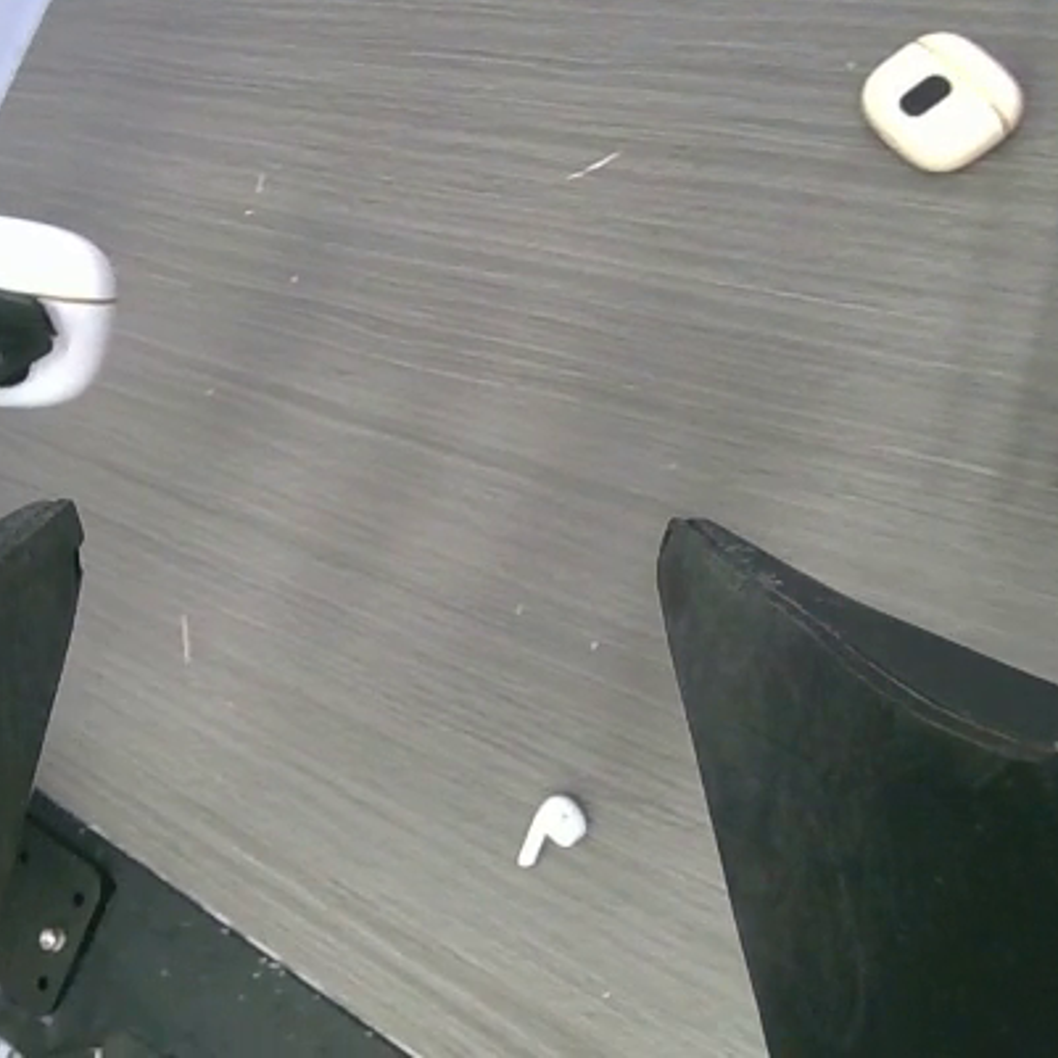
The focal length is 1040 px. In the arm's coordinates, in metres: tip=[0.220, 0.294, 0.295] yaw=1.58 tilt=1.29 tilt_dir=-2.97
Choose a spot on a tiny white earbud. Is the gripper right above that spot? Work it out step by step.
Tiny white earbud: pixel (558, 821)
Where the gripper would land: (735, 718)
Offset right in the picture ≈ -0.067 m
Offset up in the picture ≈ -0.036 m
Picture right, in the arm's axes = (cos(yaw), sin(yaw)) = (cos(1.58), sin(1.58)) = (-0.009, 1.000)
Picture up, in the arm's axes = (-sin(yaw), cos(yaw)) = (-1.000, -0.009)
Move = offset right * picture right + offset up * picture up = -0.067 * (-0.009, 1.000) + (-0.036) * (-1.000, -0.009) = (0.037, -0.067) m
Target = tip + move = (0.220, 0.294) + (0.037, -0.067) = (0.257, 0.227) m
Length of the move = sqrt(0.037^2 + (-0.067)^2) = 0.077 m
Lined up (within 0.02 m)? 0.077 >= 0.02, so no
